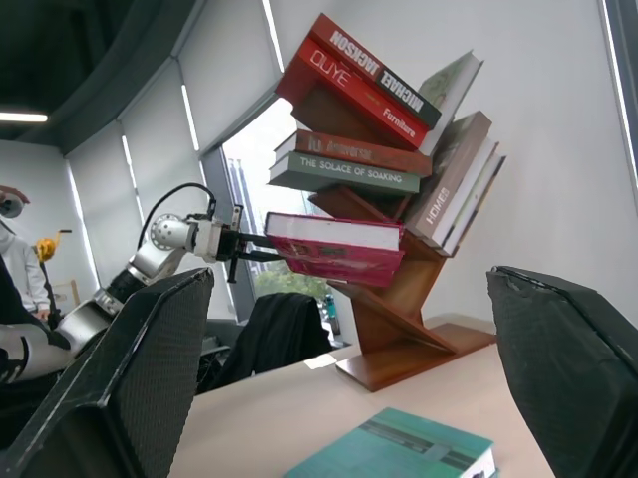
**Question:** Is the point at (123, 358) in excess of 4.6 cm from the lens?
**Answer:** Yes

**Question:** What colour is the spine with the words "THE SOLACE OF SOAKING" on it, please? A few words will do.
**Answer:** Greyish green

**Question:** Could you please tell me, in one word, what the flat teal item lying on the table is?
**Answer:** Book

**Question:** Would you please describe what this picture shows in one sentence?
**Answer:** A robot arm holds a pink book beside a slanted wooden shelf stacked with books on a table, with black gripper fingers visible at the left and right edges of the view.

